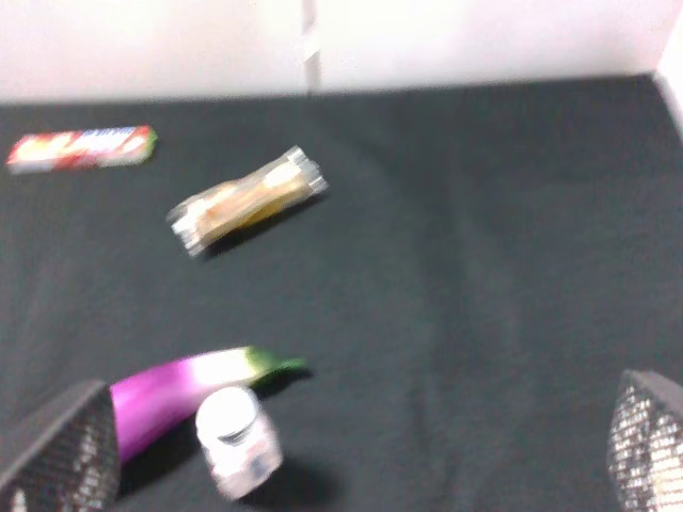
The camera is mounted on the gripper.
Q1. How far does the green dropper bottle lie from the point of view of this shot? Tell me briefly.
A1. I don't see any green dropper bottle in this image.

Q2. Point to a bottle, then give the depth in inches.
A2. (238, 442), 14.7 inches

